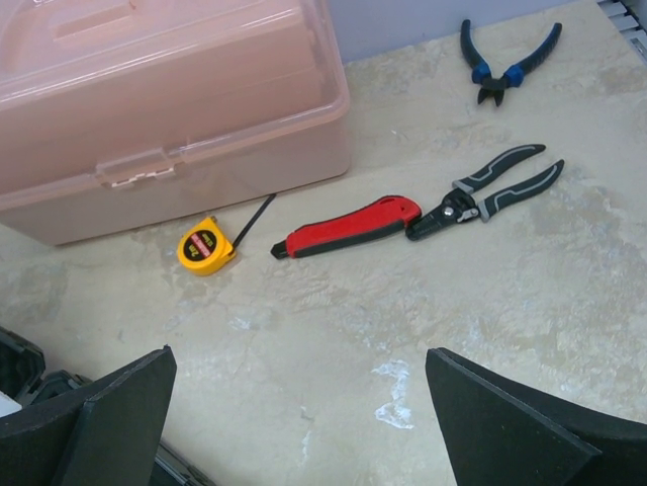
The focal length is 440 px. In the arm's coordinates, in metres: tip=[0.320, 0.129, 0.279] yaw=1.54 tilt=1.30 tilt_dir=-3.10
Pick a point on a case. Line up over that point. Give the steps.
Case: pixel (101, 116)
Spot straight below the gripper: (384, 452)
Offset right in the picture ≈ -0.204 m
Offset up in the picture ≈ 0.260 m
Picture right, in the arm's axes = (cos(yaw), sin(yaw)) = (cos(1.54), sin(1.54)) = (0.031, 1.000)
Picture up, in the arm's axes = (-sin(yaw), cos(yaw)) = (-1.000, 0.031)
Move = offset right * picture right + offset up * picture up = -0.204 * (0.031, 1.000) + 0.260 * (-1.000, 0.031) = (-0.266, -0.196) m
Target = tip + move = (0.320, 0.129) + (-0.266, -0.196) = (0.054, -0.067) m
Length of the move = sqrt((-0.266)^2 + (-0.196)^2) = 0.330 m
Lined up already (within 0.02 m)? 0.330 >= 0.02, so no
